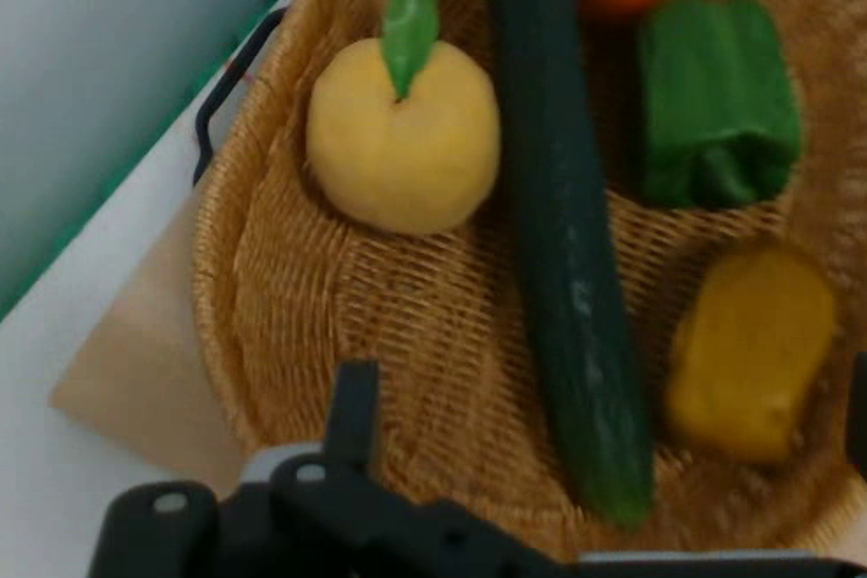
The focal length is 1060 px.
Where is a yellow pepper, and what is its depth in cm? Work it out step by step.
Pixel: (750, 354)
Edges: (712, 449), (789, 247)
Size in pixels = √((789 - 712)² + (449 - 247)²) = 216 px
Actual size ≈ 8.4 cm
Distance = focal length × actual size / size in pixels = 1060 × 8.4 / 216 = 41.2 cm
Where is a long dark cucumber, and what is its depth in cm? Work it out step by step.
Pixel: (560, 231)
Edges: (508, 195), (603, 179)
Size in pixels = √((603 - 508)² + (195 - 179)²) = 96 px
Actual size ≈ 3.7 cm
Distance = focal length × actual size / size in pixels = 1060 × 3.7 / 96 = 40.9 cm
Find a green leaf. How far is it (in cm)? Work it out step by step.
Pixel: (410, 25)
Edges: (382, 32), (438, 32)
Size in pixels = 438 - 382 = 56 px
Actual size ≈ 2.2 cm
Distance = focal length × actual size / size in pixels = 1060 × 2.2 / 56 = 41.6 cm
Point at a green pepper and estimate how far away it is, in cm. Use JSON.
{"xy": [718, 102], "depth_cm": 41.6}
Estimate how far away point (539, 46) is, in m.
0.413
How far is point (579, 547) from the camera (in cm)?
41.1
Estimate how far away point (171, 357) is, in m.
0.450
